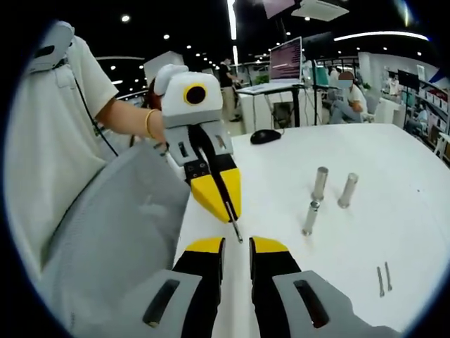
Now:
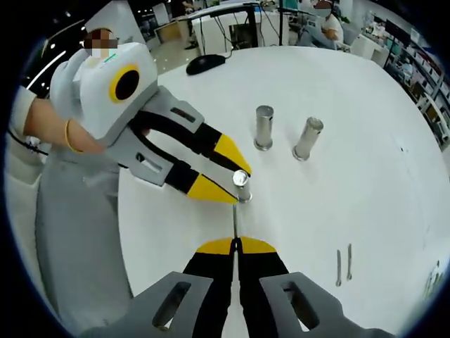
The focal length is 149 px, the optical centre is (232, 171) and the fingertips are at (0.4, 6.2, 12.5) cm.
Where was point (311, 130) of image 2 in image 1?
[350, 182]
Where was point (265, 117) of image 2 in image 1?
[323, 174]
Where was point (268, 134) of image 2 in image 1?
[321, 189]
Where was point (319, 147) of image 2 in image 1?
[355, 199]
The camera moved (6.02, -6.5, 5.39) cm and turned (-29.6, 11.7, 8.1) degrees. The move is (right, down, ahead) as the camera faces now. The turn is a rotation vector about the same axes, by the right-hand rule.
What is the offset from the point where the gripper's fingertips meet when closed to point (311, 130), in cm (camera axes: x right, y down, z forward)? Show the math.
Match in image 1: (350, 182)
Lens distortion: too large to triangulate
Depth ~ 13.7 cm
Right of the camera ~ 8.4 cm
Down from the camera ~ -4.3 cm
Offset = (right, down, depth) - fingertips = (8.4, -4.3, 13.7) - (0.4, 6.2, 12.5) = (8.0, -10.5, 1.2) cm
Between the fingers? no
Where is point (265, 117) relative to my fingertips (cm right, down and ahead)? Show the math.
Match in image 1: (323, 174)
Lens distortion: too large to triangulate
Depth ~ 14.8 cm
Right of the camera ~ 3.5 cm
Down from the camera ~ -5.7 cm
Offset = (right, down, depth) - fingertips = (3.5, -5.7, 14.8) - (0.4, 6.2, 12.5) = (3.1, -11.9, 2.3) cm
Between the fingers? no
